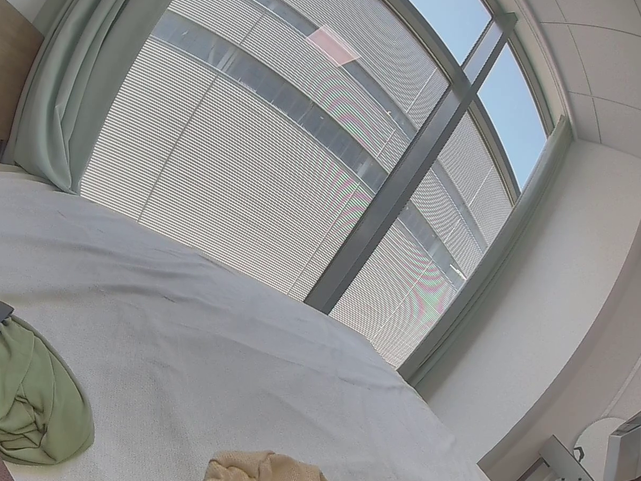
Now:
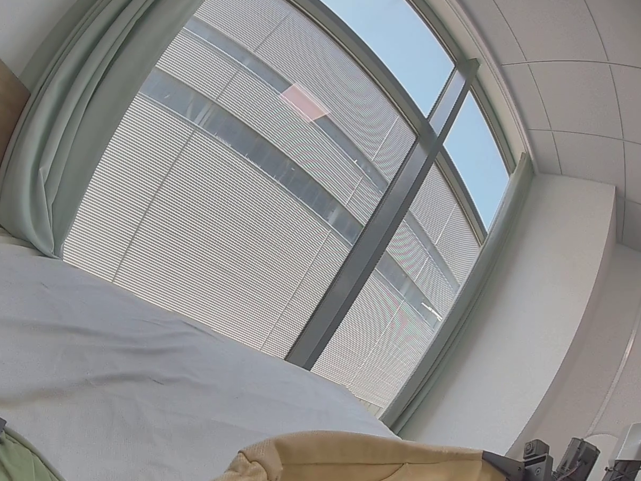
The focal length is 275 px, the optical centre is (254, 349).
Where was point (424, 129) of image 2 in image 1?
[458, 76]
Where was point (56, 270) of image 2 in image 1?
[73, 203]
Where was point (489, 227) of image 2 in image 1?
[523, 187]
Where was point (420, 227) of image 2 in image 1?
[452, 184]
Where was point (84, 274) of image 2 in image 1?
[101, 208]
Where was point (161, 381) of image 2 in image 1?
[172, 299]
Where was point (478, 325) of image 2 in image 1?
[503, 289]
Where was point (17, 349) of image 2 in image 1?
[31, 260]
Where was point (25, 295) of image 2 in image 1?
[42, 221]
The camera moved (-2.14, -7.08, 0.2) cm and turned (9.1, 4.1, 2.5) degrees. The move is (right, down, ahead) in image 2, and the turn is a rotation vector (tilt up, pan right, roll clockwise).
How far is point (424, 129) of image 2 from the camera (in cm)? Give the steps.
In image 1: (458, 76)
Lens distortion: too large to triangulate
Depth by eye ≈ 121.2 cm
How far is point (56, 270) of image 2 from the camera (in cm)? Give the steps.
In image 1: (73, 203)
Lens distortion: too large to triangulate
Depth by eye ≈ 72.5 cm
